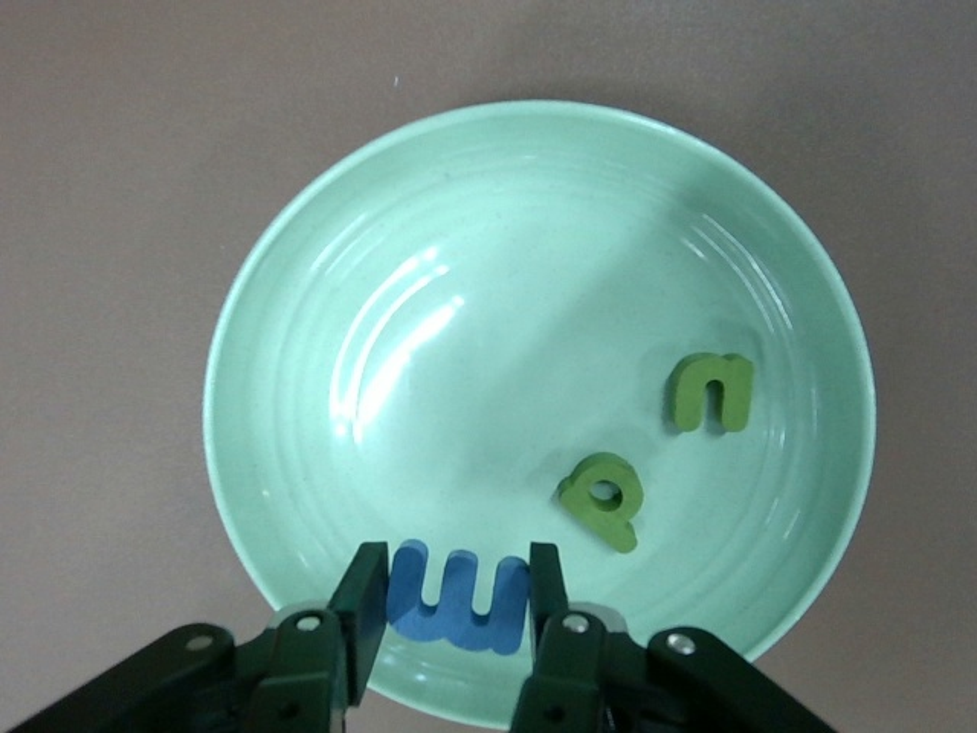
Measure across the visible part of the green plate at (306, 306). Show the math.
Physical size ≈ 19.6 cm
Opposite edges: (212, 493), (857, 315)
Size in the image = √((857 - 212)² + (493 - 315)²) = 669 px
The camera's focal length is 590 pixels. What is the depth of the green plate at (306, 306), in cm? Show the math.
Depth = focal length · physical size / size in the image = 590 · 19.6 / 669 = 17.3 cm
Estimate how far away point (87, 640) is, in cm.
23.8
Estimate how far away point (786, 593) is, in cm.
18.7
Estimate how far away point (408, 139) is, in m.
0.156
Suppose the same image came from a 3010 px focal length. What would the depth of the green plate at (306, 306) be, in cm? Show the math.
Depth = focal length · physical size / size in the image = 3010 · 19.6 / 669 = 88.2 cm
